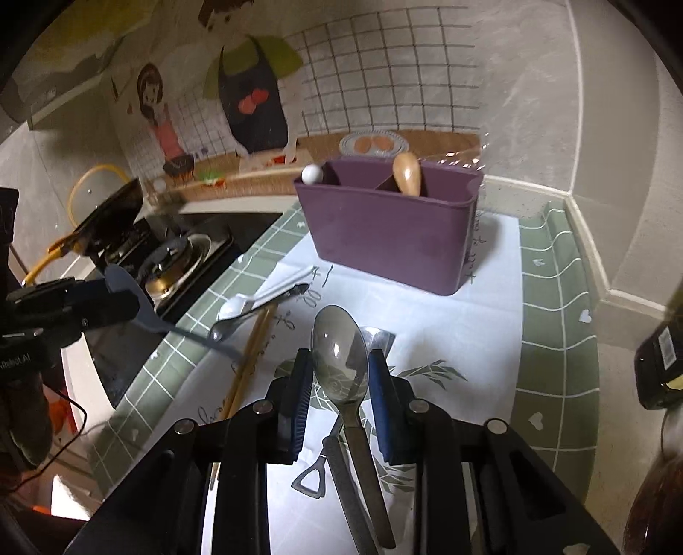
[request] How far into the scene is the spot at pixel <442, 289>, counting from the camera? (Unit: cm) Digits only.
[reply] 24.9
[request] How far apart are the spot at pixel <442, 289> and the spot at pixel <477, 160> in real space, point to point? (Unit: cm) Digits only.
[reply] 21.3
[request] Using depth, how far is the spot at pixel <313, 96> from the spot at pixel <379, 182>? (Unit: cm) Digits only.
[reply] 21.5
[request] Tell me the distance from the camera to the spot at pixel <365, 320>. (Unit: cm) Digits only.
[reply] 25.5
